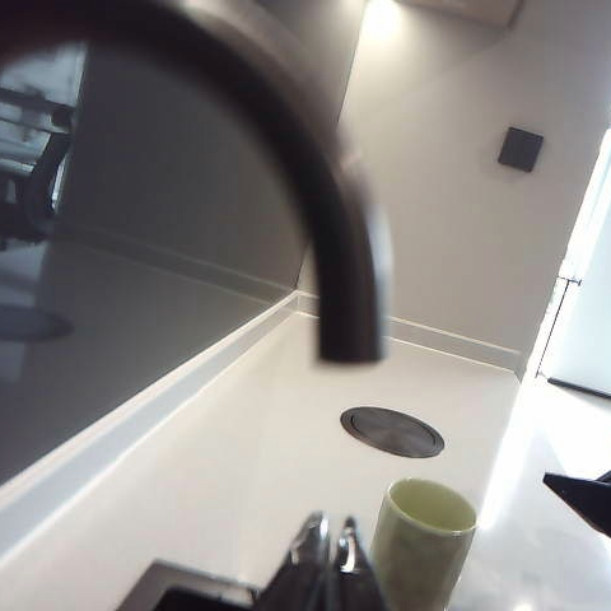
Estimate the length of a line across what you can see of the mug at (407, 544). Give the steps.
True span ≈ 8.1 cm
Edge pixels: (374, 535), (463, 560)
Span in the image = √((463 − 374)² + (560 − 535)²) = 92 px
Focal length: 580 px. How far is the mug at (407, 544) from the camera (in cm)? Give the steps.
Distance from the camera = focal length × true span ÷ span in the image = 580 × 8.1 ÷ 92 = 51.1 cm
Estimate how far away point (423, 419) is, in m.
0.970
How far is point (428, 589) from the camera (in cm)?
49.5
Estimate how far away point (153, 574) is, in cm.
47.6
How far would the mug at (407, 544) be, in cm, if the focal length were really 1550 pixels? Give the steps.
Distance from the camera = focal length × true span ÷ span in the image = 1550 × 8.1 ÷ 92 = 136.5 cm
